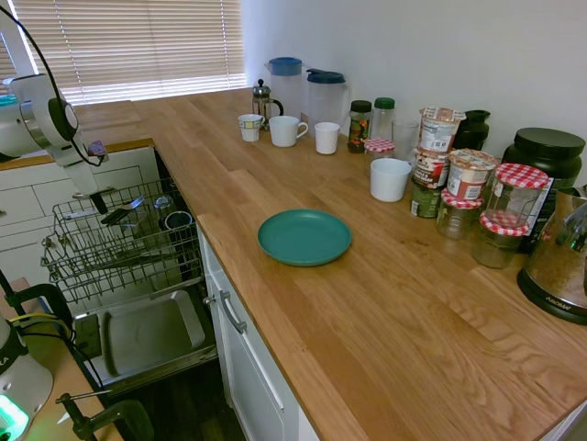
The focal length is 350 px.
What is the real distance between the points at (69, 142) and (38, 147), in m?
0.094
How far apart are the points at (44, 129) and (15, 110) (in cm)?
5.8
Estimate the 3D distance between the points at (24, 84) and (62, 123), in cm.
11.3
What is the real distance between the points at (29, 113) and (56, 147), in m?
0.124
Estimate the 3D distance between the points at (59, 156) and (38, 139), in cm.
8.2
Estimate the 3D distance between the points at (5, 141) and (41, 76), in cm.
16.1
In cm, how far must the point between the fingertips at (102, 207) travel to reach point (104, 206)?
1.4
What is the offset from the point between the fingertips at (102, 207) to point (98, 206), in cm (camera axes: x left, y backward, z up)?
0.0, 1.9, 0.2
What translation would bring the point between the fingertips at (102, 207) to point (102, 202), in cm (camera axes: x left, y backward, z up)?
-1.0, 1.9, 1.1
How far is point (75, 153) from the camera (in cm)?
78.4
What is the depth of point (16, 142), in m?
0.685
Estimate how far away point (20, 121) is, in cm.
67.4
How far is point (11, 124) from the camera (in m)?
0.670
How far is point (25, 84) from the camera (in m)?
0.712
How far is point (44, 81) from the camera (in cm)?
73.5
